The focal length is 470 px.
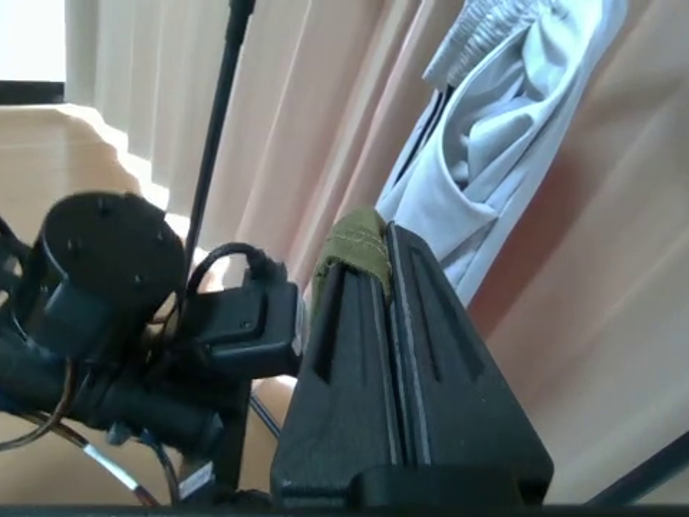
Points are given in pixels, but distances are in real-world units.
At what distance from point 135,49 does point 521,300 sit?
1081mm

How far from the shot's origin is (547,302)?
2.245 ft

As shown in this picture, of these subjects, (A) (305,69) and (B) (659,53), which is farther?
(A) (305,69)

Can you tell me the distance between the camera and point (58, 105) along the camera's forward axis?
161.5 centimetres

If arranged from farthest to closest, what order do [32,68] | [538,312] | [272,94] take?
[32,68], [272,94], [538,312]

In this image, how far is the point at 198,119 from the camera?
3.545ft

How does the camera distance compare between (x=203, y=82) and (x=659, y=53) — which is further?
(x=203, y=82)

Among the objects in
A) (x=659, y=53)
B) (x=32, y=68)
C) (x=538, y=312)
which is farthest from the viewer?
(x=32, y=68)

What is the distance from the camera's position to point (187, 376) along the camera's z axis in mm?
317

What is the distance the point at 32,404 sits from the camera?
0.966 feet

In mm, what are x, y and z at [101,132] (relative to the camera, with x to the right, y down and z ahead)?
(-768, -397, 1450)

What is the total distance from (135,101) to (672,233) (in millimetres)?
1240

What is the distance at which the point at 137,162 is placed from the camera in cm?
136.0

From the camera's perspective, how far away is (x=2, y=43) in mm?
1540

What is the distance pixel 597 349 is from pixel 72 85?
5.214ft

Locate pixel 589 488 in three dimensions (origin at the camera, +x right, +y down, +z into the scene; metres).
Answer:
(0.385, 0.363, 0.717)

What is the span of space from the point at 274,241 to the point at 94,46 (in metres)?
0.797

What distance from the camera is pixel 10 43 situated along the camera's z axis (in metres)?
1.553

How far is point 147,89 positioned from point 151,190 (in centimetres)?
30.0

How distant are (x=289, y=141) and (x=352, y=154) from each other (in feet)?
0.509

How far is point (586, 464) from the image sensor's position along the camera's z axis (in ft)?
2.329

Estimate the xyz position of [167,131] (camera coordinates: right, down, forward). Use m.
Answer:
(-0.455, -0.326, 1.181)

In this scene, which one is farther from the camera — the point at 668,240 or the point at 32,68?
the point at 32,68
